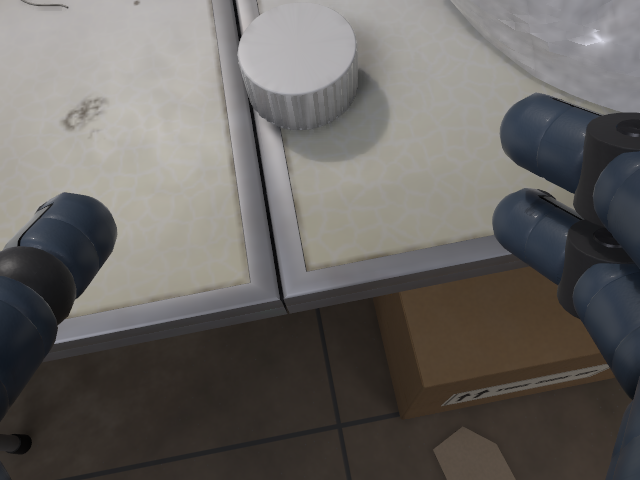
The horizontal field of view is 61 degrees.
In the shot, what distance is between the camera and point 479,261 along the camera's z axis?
0.838 feet

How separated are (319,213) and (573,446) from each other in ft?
2.580

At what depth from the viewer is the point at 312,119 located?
28.2cm

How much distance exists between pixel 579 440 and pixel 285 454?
1.530ft

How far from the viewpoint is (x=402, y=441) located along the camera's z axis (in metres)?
0.878

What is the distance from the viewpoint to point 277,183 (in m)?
0.278

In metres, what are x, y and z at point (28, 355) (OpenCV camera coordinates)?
(-0.050, 0.020, 0.093)

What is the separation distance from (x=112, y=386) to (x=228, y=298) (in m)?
0.794

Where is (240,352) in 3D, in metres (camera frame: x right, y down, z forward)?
(-0.139, 0.197, 0.954)

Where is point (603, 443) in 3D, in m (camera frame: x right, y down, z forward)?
(0.445, 0.319, 0.856)

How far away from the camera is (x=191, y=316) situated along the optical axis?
25.4 cm

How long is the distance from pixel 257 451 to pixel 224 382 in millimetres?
127

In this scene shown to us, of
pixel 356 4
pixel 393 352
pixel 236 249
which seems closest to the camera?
pixel 236 249

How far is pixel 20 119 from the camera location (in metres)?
0.306

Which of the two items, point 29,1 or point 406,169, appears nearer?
point 406,169

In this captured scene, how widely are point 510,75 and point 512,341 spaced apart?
0.355m

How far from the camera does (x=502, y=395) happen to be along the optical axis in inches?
31.94

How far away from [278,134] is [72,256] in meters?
0.191

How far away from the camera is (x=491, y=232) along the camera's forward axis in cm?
25.9

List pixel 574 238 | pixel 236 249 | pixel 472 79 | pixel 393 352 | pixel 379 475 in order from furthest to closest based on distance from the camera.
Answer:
pixel 379 475 → pixel 393 352 → pixel 472 79 → pixel 236 249 → pixel 574 238

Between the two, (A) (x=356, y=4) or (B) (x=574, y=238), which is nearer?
(B) (x=574, y=238)

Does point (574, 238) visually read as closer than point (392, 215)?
Yes

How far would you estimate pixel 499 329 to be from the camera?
0.580 meters
